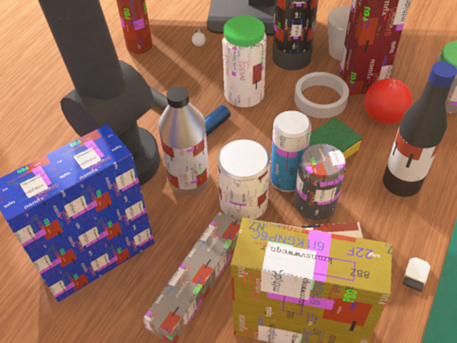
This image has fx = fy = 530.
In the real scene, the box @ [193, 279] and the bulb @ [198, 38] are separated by 0.531m, point to point.
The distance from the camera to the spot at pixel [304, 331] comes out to 0.639m.
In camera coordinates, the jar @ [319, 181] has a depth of 0.731m.
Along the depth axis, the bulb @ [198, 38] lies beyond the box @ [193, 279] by 0.343m.
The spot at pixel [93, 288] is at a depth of 0.742m.
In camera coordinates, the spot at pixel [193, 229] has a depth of 0.799m.
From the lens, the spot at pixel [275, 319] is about 0.628m away.
